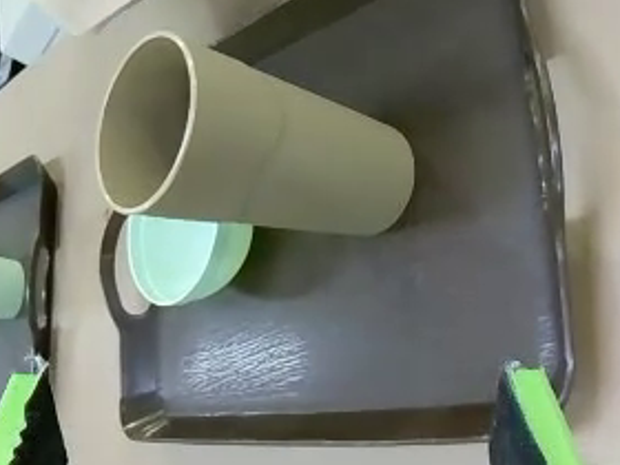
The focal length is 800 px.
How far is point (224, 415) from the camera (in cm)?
53.5
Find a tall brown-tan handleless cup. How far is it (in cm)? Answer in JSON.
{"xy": [207, 136], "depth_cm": 33.8}
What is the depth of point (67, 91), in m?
0.838
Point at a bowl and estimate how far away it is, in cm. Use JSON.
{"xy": [182, 262], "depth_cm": 54.1}
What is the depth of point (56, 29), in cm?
283.2
